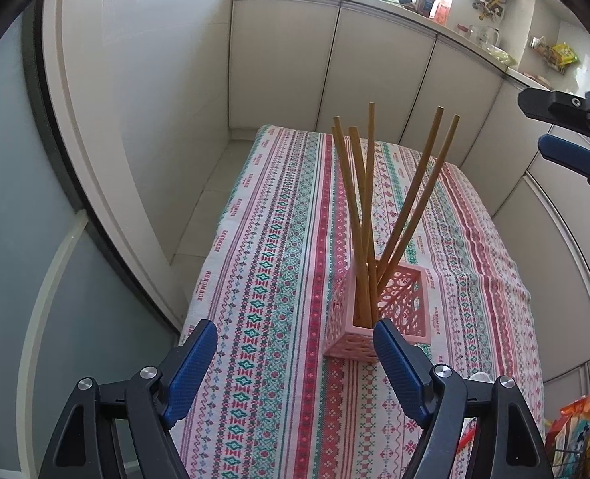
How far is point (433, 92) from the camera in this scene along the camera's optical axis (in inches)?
31.92

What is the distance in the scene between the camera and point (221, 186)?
902 mm

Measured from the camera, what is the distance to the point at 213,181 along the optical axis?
91.2 cm

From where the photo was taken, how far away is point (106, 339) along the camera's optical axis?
225mm

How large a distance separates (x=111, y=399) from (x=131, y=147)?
1.580 ft

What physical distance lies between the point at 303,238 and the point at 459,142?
3.739 feet

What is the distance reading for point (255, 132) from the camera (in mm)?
1074

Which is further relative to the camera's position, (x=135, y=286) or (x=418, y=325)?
(x=135, y=286)

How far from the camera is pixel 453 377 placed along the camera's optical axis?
6.2 centimetres

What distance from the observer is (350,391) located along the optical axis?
0.734 ft

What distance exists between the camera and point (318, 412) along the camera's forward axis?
0.677 feet

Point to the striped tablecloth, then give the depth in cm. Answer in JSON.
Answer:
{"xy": [278, 256], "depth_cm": 32.4}

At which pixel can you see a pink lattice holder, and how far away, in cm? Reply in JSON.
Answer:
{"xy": [350, 343], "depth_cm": 20.5}

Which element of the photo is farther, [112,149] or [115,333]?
[115,333]

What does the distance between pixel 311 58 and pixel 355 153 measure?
0.893 m

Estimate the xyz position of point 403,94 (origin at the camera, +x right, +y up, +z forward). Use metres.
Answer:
(0.460, 0.633, 0.854)

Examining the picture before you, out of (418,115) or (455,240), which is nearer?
(455,240)

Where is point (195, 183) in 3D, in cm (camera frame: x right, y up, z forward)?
(-33.8, 19.7, 78.2)

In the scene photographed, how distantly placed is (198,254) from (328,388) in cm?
58.8
